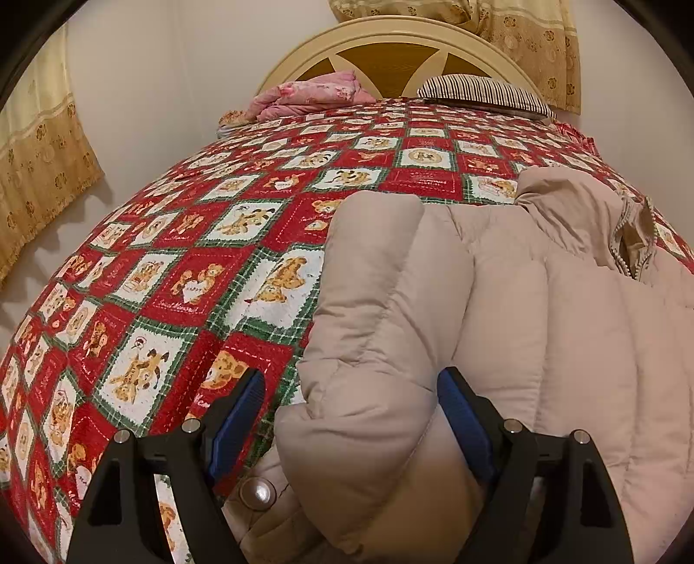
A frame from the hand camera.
how about the beige puffer jacket at (499, 303), is it farther than 0.07 m from the camera
Reply YES or NO.
Answer: YES
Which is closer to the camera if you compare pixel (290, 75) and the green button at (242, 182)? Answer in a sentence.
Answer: This image doesn't seem to have a green button in it.
Can you see a metal snap? Reply YES or NO.
Answer: YES
